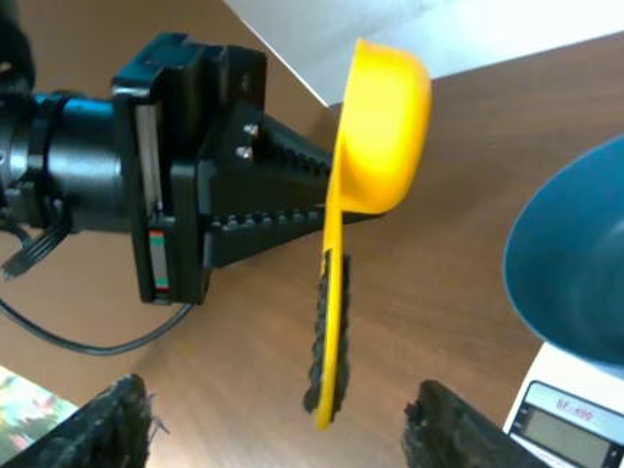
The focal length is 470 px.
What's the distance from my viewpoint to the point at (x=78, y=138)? 6.6 inches
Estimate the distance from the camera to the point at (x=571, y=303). 13.1 inches
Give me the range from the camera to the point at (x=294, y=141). 7.9 inches
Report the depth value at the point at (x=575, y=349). 11.4 inches
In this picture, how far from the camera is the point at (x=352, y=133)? 6.0 inches
